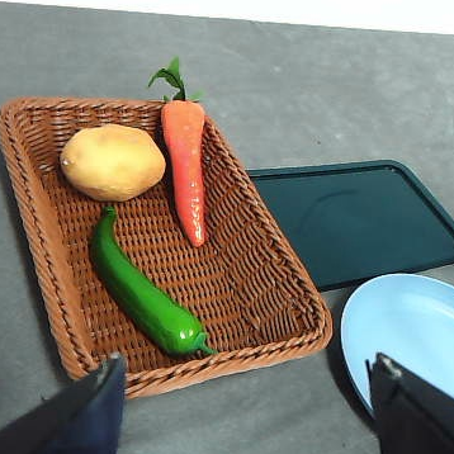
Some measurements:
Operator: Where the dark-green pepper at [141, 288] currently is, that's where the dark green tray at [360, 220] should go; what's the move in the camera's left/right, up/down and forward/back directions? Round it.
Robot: Left 20 cm; down 6 cm; back 20 cm.
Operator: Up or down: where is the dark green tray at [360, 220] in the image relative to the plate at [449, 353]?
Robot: Up.
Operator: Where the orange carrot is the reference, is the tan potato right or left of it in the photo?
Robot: Left.
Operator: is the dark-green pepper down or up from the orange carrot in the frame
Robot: Down.
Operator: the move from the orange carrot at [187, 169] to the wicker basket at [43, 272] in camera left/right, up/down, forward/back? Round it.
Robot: Left 8 cm; down 9 cm; back 13 cm.
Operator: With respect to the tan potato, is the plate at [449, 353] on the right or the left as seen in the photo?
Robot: Right.
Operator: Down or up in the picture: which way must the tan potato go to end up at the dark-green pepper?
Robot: Down.
